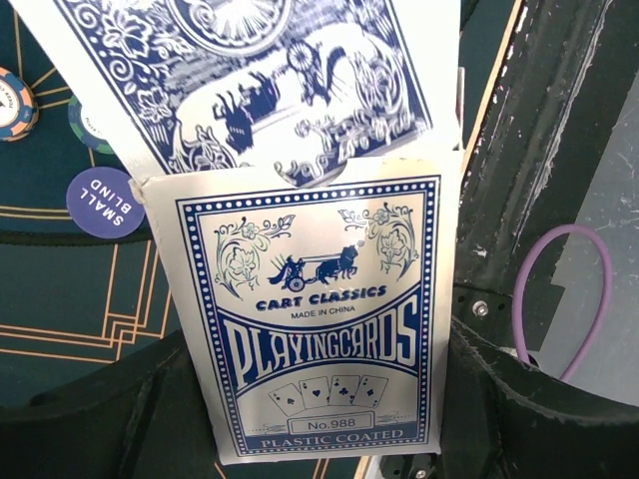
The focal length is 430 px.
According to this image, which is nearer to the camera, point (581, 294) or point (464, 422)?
point (464, 422)

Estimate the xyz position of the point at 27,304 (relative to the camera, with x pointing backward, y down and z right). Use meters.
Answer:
(-0.309, 0.045, -0.200)

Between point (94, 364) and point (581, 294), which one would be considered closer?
point (94, 364)

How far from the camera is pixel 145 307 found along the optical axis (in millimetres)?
322

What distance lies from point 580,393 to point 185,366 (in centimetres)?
8.1

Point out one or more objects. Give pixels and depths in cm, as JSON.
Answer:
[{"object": "card box", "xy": [315, 318], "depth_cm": 9.9}]

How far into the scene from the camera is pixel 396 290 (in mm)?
96

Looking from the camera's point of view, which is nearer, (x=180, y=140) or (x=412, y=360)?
(x=180, y=140)

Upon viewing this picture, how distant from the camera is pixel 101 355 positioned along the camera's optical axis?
12.91 inches

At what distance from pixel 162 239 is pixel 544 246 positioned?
0.347 m

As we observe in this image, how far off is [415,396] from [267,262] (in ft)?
0.179

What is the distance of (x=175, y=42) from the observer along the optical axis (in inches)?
2.95

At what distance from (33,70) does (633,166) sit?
444 millimetres

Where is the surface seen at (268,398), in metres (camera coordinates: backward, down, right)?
(-0.109, 0.040, -0.013)

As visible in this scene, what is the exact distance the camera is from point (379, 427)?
0.115 meters

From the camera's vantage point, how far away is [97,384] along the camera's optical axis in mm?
83

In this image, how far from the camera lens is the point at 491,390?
0.253ft

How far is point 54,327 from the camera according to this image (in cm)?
31.6
